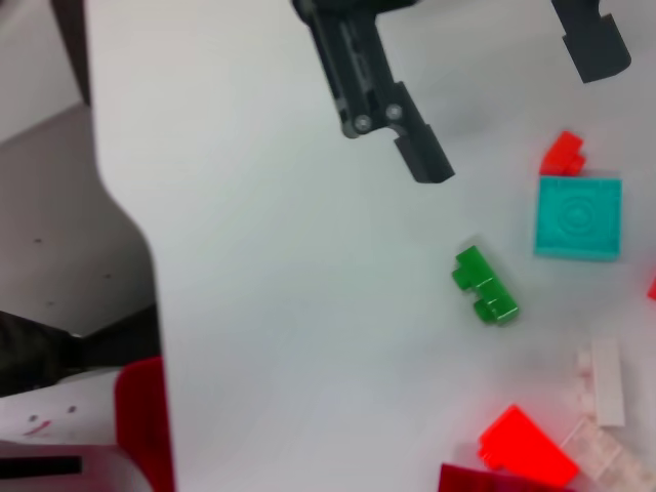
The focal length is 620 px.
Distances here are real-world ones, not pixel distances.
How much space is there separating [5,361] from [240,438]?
748mm

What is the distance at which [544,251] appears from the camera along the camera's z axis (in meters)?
0.248

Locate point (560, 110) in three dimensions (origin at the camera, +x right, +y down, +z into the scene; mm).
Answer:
(97, -60, 270)

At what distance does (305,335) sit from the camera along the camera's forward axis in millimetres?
263

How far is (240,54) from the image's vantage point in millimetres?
312

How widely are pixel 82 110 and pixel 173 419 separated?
1.278 feet

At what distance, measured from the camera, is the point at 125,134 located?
0.311 m

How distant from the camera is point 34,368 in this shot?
3.014 ft

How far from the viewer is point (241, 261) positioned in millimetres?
279

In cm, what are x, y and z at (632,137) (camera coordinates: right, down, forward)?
(12.4, -4.6, 26.0)

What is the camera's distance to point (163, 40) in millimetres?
324

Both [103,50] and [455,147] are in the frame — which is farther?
[103,50]

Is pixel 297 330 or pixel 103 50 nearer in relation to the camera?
pixel 297 330

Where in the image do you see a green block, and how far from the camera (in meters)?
(484, 288), 0.244 meters

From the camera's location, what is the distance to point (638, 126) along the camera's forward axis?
262 mm

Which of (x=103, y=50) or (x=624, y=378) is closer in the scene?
(x=624, y=378)

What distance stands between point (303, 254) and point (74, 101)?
1.266 ft

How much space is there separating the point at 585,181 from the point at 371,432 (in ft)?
0.431
